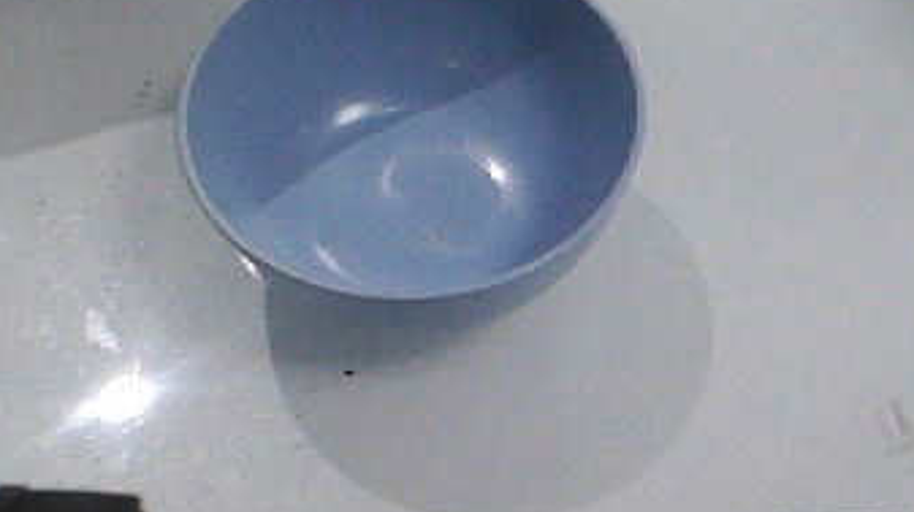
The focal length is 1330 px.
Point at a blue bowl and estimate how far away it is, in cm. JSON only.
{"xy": [413, 120], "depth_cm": 43.8}
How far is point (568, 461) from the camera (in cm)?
38.1
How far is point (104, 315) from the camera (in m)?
0.41
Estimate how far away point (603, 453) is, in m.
0.38
